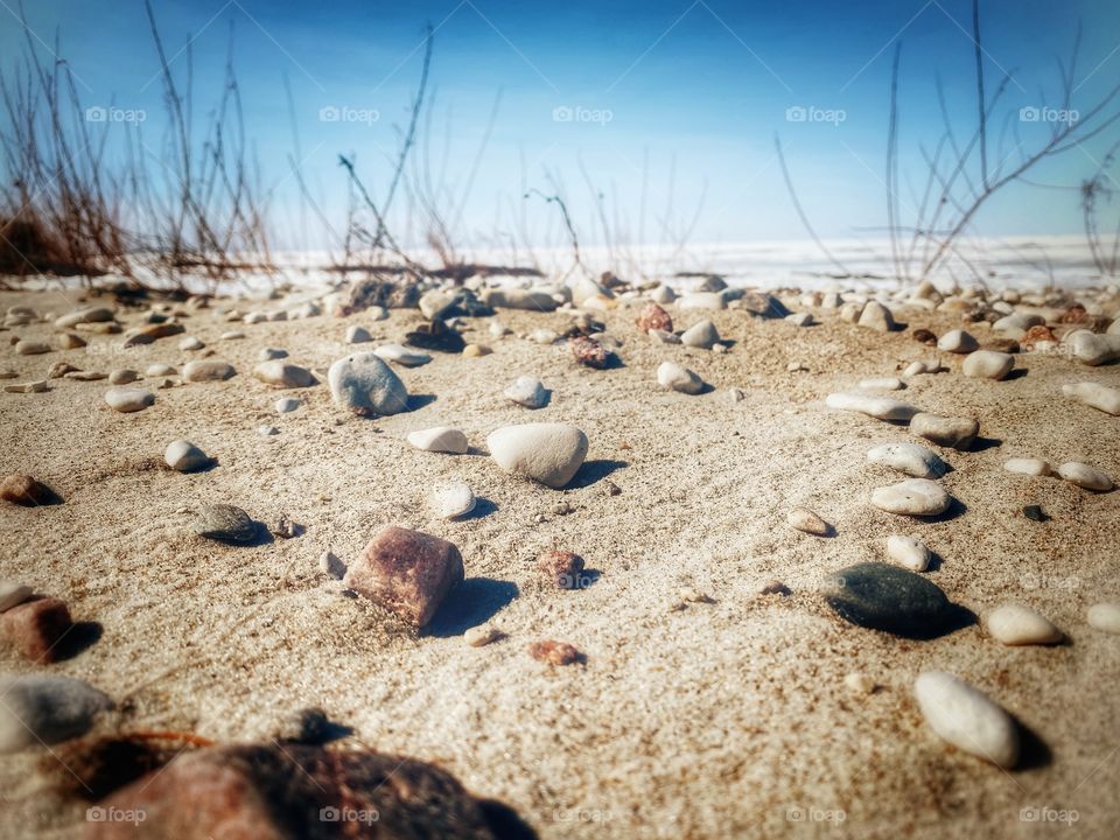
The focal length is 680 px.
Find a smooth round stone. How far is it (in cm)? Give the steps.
Position in the image: (888, 600)
Endpoints: (824, 583), (949, 614)
Span in the image = sqrt((949 - 824)^2 + (614 - 583)^2) = 129 px
Real span ≈ 4.2 cm
Distance = focal length * real span / span in the image = 680 * 4.2 / 129 = 22.1 cm
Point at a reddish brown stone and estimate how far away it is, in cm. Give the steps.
Position in the image: (407, 573)
Endpoints: (349, 569), (462, 576)
Span in the image = sqrt((462 - 349)^2 + (576 - 569)^2) = 113 px
Real span ≈ 3.9 cm
Distance = focal length * real span / span in the image = 680 * 3.9 / 113 = 23.5 cm
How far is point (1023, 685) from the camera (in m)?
0.194
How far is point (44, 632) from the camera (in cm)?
20.7
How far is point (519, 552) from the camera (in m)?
0.266
